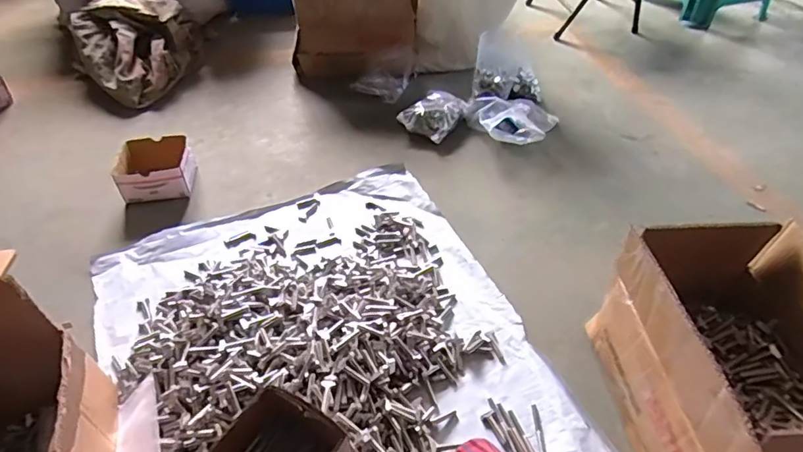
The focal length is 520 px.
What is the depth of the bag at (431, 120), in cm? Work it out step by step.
Edge pixels: (452, 94), (413, 133)
Actual span ~ 14.9 cm
Span in the image = sqrt((452 - 413)**2 + (133 - 94)**2) = 55 px
Depth = focal length * actual span / span in the image = 520 * 14.9 / 55 = 140.9 cm
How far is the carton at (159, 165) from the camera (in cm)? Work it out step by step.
Edge pixels: (111, 171), (197, 171)
Actual span ~ 20.3 cm
Span in the image = 197 - 111 = 86 px
Depth = focal length * actual span / span in the image = 520 * 20.3 / 86 = 122.7 cm
